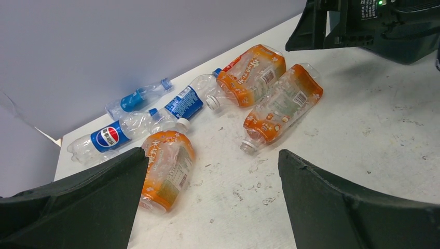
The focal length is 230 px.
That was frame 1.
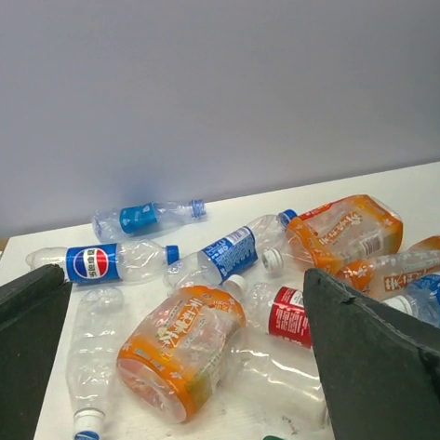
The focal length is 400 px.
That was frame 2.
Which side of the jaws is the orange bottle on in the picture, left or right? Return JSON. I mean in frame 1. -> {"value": "right"}
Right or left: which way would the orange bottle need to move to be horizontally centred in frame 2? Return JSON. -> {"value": "left"}
